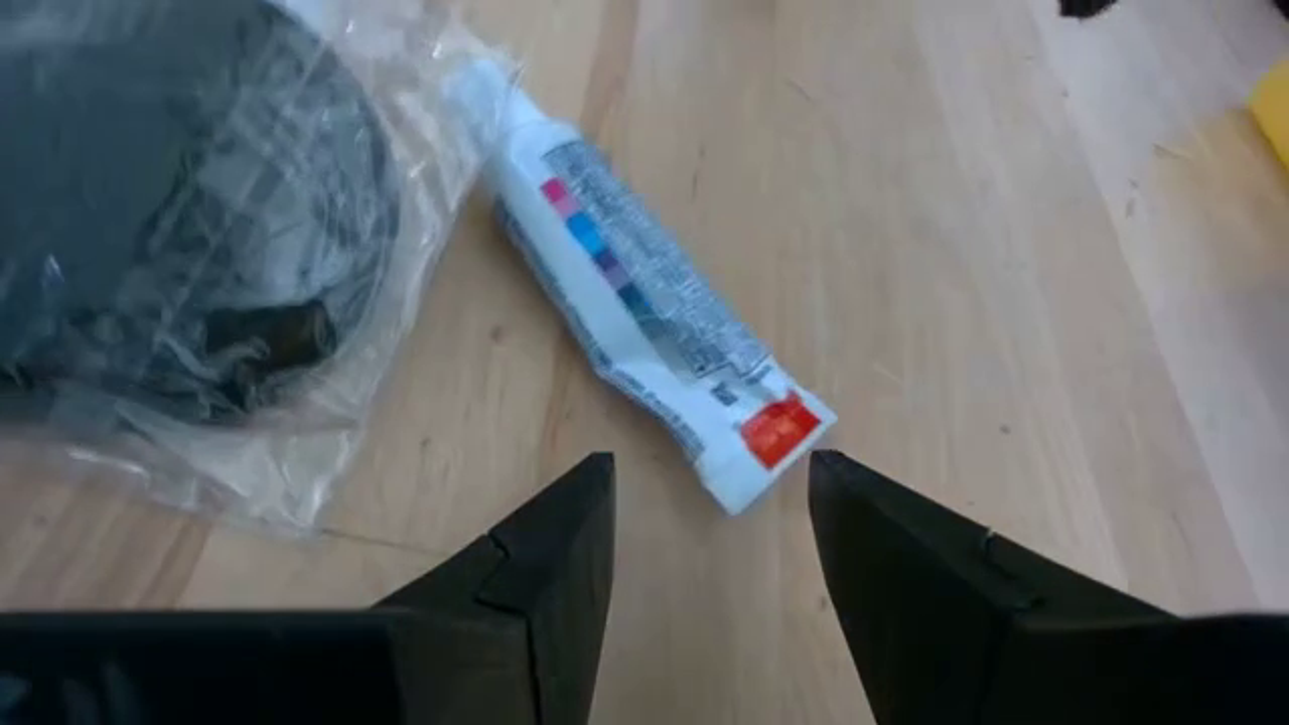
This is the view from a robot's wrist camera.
Planning a pinch grasp on the small white tube: how wide is it? (in mm) No need to be exact. Close to 26 mm.
Measure the small white tube for me, longest side. (in mm) No need to be exact. I make the small white tube about 87 mm.
At what distance from the camera does the small white tube appear? (in mm) No need to be exact. Approximately 123 mm.
